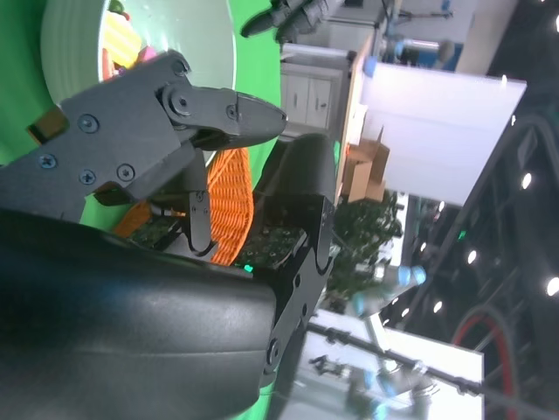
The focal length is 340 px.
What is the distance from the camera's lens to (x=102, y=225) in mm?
352

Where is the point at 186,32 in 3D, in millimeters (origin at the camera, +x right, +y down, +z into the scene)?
(-103, -187, 357)

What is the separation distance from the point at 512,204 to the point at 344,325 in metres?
3.466

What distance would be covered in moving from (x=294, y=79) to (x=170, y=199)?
2.052 meters

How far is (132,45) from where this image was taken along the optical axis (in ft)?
0.985

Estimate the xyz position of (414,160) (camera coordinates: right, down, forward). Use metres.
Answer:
(0.997, -0.371, 2.584)

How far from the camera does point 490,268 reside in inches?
173.76

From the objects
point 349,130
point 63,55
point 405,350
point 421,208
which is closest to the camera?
point 63,55

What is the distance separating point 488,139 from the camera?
92.40 inches

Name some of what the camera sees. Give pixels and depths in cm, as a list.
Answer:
- bowl (203, 52): 36.6 cm

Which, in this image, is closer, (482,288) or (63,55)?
(63,55)

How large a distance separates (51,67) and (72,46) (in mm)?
35

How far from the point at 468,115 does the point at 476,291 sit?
3.291m

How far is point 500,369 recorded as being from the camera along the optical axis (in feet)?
12.383

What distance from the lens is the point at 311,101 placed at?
2152 mm

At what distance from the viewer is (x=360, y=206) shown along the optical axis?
4.632 metres

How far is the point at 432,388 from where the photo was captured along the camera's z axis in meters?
1.515

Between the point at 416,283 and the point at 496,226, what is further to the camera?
the point at 496,226
